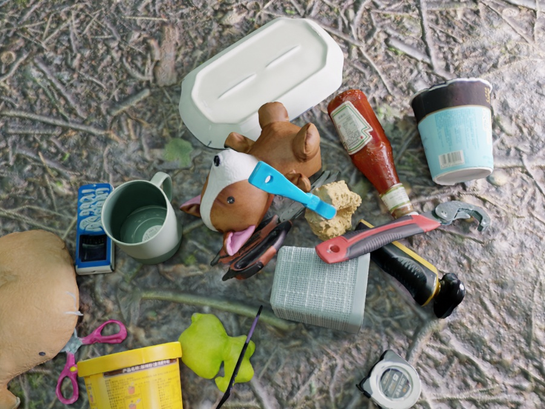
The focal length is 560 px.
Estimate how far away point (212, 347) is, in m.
0.678
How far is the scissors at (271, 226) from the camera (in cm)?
74.4
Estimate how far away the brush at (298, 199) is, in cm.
65.6
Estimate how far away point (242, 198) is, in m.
0.663
